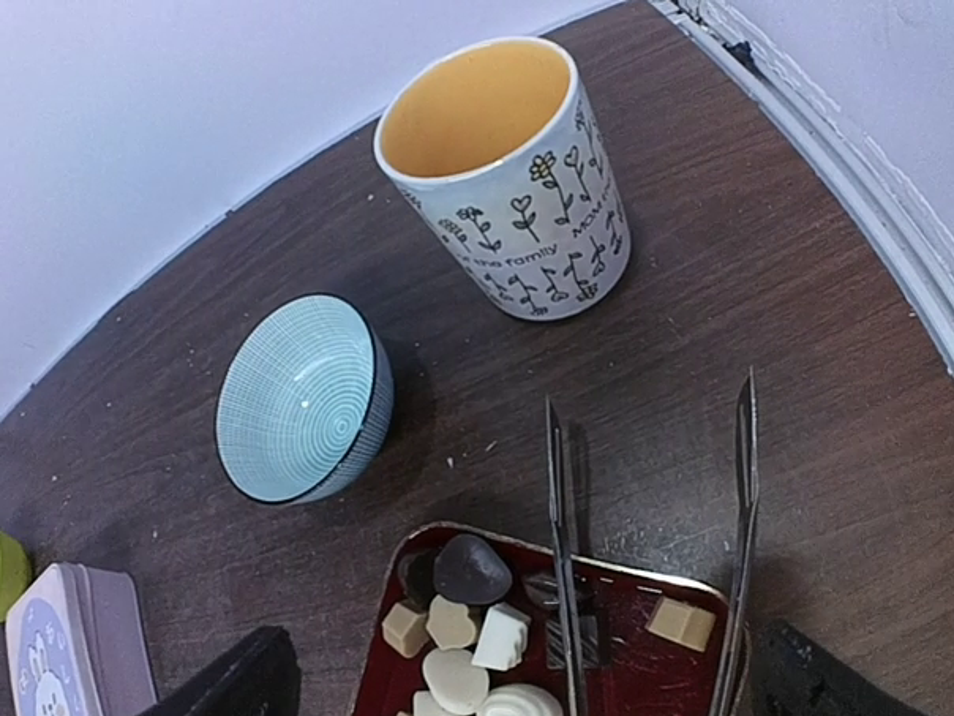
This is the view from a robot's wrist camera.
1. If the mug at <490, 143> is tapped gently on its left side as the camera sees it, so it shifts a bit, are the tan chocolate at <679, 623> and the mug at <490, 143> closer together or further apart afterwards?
Closer together.
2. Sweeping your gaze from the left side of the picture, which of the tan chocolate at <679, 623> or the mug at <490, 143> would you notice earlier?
The mug.
